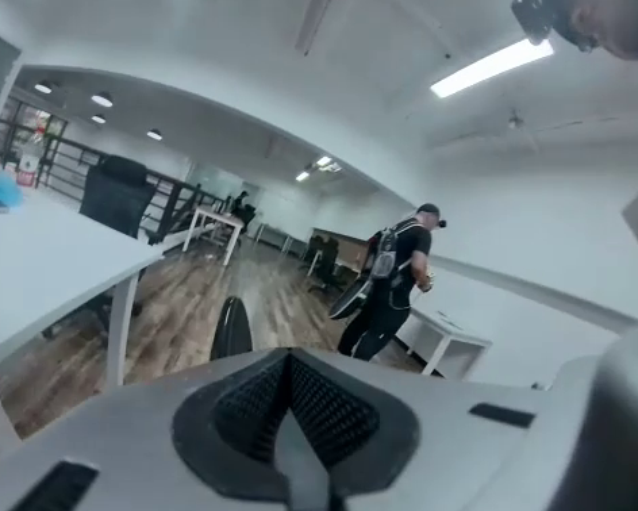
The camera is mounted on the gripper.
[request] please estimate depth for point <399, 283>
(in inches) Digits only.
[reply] 64.8
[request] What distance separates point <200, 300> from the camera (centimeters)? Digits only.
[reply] 186.6
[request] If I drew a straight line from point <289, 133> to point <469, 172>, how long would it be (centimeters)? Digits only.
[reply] 284.1
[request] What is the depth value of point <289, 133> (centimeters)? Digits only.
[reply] 259.0
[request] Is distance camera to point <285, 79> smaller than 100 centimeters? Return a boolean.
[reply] False
